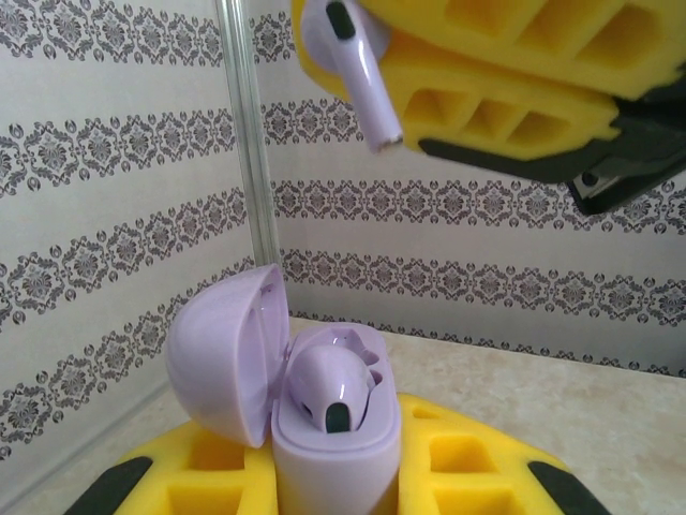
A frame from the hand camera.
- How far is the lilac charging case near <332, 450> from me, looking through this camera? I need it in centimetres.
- Roughly 5.7 centimetres
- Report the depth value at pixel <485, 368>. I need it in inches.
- Roughly 23.0 inches
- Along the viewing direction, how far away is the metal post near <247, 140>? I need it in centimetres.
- Roughly 74.6 centimetres
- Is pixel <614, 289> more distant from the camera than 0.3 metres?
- Yes
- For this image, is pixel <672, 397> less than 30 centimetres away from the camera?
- No
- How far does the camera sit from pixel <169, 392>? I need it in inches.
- Roughly 23.4 inches
